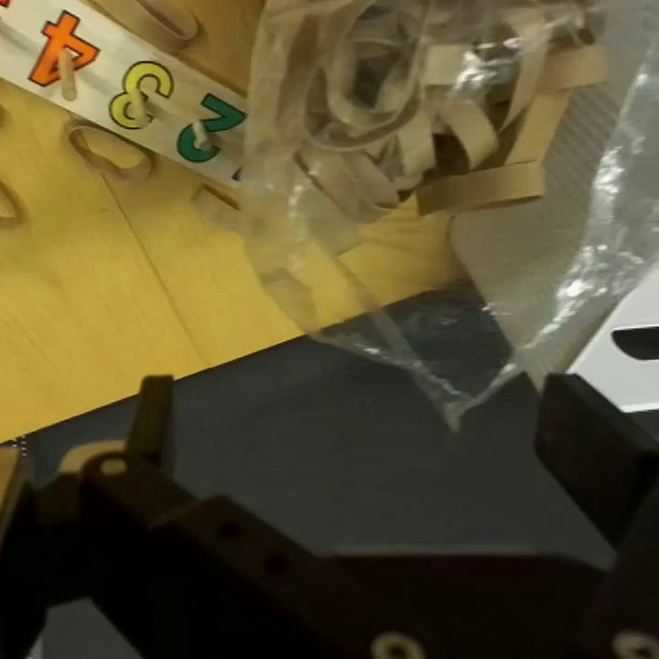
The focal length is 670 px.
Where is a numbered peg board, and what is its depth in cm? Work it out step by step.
Location: (60, 26)
Edges: (99, 123), (140, 38)
Size in the image = √((140 − 99)² + (123 − 38)²) = 94 px
Physical size ≈ 5.1 cm
Depth = focal length × physical size / size in the image = 670 × 5.1 / 94 = 36.4 cm
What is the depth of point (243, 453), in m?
0.592
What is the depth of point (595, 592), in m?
0.091
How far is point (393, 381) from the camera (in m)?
0.620
